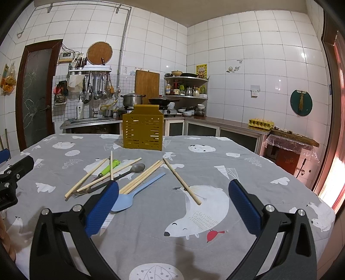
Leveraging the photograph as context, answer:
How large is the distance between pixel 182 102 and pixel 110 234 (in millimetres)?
2376

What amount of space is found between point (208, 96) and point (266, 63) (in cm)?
115.2

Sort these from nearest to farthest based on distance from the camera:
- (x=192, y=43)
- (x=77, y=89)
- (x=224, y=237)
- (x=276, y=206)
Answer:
(x=224, y=237) → (x=276, y=206) → (x=77, y=89) → (x=192, y=43)

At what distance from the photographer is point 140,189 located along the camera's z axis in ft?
0.818

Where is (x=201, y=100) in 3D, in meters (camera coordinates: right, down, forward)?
(0.497, -0.713, 2.226)

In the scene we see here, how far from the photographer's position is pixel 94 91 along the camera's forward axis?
1388 millimetres

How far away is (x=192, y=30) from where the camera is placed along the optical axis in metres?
2.008

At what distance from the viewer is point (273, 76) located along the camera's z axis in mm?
1240

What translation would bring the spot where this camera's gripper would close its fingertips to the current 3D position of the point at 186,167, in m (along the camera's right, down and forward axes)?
(0.036, 0.037, 0.236)

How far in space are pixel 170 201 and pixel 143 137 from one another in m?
0.301

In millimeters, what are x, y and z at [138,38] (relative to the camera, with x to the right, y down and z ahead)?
(-550, -1620, 1581)

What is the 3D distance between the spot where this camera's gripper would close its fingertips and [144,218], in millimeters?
111

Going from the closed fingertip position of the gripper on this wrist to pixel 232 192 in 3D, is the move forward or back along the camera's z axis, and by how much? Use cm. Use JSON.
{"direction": "back", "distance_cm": 3.3}

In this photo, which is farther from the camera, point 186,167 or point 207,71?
point 207,71

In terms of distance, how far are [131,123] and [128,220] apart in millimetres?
360

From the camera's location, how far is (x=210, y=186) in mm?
278

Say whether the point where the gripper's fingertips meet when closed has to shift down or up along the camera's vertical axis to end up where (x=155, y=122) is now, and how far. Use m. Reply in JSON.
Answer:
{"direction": "up", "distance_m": 0.105}

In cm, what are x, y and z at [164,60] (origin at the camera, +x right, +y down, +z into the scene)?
(-15.6, -140.6, 200.2)

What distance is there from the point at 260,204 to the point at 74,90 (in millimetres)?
1751

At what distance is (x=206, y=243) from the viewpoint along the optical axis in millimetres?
137

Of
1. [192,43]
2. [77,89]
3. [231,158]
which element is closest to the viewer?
[231,158]

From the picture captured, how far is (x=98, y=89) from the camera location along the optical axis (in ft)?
4.725

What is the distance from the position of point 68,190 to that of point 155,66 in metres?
2.196

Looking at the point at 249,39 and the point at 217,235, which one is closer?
the point at 217,235

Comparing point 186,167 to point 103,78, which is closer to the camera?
point 186,167

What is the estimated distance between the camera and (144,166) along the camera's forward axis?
0.343 meters

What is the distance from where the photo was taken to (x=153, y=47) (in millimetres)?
1798
